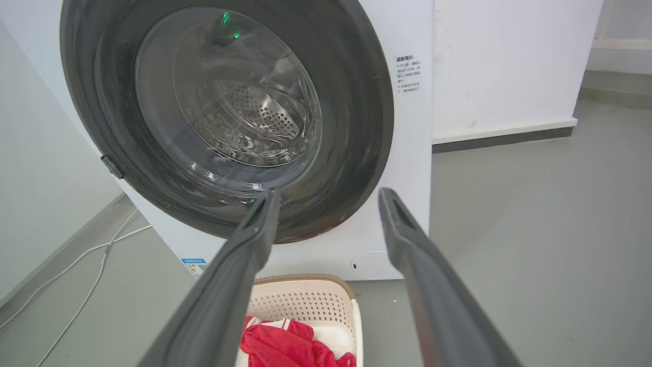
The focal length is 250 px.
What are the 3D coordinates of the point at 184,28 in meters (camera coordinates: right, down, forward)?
(-0.196, -0.214, 0.349)

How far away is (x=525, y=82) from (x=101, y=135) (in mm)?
1208

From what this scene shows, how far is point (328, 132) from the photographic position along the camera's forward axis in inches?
14.92

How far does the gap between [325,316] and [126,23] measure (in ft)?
2.061

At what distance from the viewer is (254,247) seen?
0.088 meters

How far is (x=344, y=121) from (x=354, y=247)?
308 millimetres

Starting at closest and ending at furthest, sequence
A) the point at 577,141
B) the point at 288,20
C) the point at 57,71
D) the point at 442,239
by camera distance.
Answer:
the point at 288,20, the point at 57,71, the point at 442,239, the point at 577,141

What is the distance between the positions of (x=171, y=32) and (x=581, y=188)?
1.079 m

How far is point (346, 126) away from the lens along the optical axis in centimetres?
35.7

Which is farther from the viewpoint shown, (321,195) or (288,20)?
(321,195)

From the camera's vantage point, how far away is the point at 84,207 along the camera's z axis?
118.3cm

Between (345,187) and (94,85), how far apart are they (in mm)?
422

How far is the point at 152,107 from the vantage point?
42.4 cm

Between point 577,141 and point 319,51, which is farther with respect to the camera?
point 577,141

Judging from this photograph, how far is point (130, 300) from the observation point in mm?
777

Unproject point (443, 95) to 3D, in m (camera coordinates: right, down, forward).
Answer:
(0.446, -0.318, 0.930)

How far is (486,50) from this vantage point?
0.820 metres

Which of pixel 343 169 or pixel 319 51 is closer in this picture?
pixel 319 51

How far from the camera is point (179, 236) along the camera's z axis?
605 millimetres

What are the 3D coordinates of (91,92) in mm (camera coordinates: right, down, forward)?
(-364, -139, 383)

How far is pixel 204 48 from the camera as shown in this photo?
37.6cm

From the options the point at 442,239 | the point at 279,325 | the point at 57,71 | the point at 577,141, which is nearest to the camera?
the point at 57,71

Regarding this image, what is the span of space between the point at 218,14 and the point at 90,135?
31.9cm
